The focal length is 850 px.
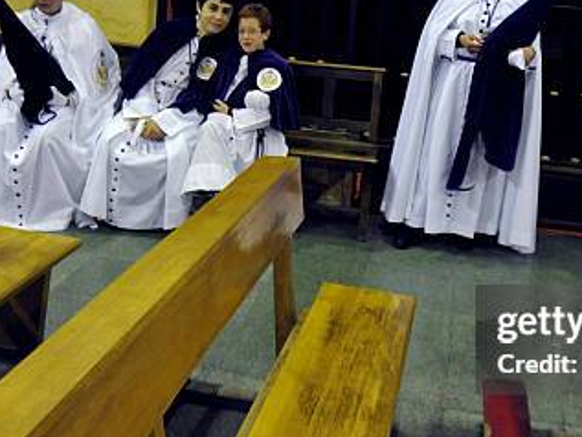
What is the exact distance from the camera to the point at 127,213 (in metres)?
4.85

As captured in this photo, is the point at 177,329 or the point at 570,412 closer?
the point at 177,329

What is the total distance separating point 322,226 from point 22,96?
1.84 meters

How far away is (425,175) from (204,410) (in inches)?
94.5

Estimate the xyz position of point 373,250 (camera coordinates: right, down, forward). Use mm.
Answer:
(464, 180, 4770)

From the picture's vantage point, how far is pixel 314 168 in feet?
17.9

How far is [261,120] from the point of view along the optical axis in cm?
477

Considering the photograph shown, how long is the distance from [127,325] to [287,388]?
0.74 metres

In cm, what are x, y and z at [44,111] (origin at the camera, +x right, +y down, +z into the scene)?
(-137, -60, 494)

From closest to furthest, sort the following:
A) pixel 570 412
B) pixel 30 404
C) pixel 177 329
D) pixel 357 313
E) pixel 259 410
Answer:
pixel 30 404, pixel 177 329, pixel 259 410, pixel 357 313, pixel 570 412

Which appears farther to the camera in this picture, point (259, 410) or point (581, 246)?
point (581, 246)

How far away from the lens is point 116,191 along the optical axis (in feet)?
15.8

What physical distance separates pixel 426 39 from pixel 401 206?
0.96 meters

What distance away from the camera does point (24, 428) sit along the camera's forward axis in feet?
3.80

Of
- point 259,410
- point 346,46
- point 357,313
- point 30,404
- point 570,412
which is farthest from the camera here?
point 346,46

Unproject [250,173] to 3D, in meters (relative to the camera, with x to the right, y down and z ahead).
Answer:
(-0.12, -0.13, 2.58)

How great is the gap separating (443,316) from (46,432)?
284 cm

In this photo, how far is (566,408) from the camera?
121 inches

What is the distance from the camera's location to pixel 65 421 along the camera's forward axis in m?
1.25

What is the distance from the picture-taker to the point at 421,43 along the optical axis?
4.84 meters

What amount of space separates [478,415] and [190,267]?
159 cm

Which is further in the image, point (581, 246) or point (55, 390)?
point (581, 246)

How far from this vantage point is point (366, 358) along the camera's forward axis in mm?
2274
